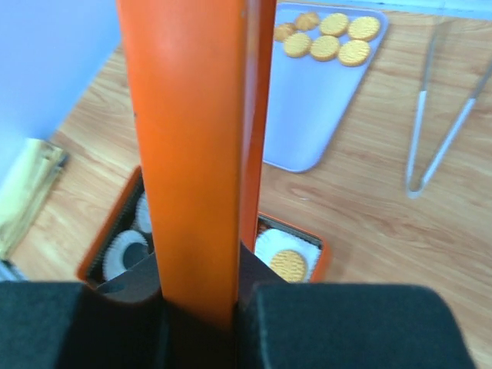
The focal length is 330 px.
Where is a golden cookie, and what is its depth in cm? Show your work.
Pixel: (364, 27)
Endpoints: (349, 25), (379, 30)
Span in pixels = √((379 - 349)² + (30 - 25)²) = 30 px
True span ≈ 4.8 cm
Depth = focal length × true span / span in pixels = 330 × 4.8 / 30 = 52.8 cm
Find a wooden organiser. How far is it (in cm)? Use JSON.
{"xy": [120, 219], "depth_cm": 53.2}
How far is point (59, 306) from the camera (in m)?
0.032
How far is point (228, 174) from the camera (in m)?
0.055
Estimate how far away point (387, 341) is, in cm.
3.0
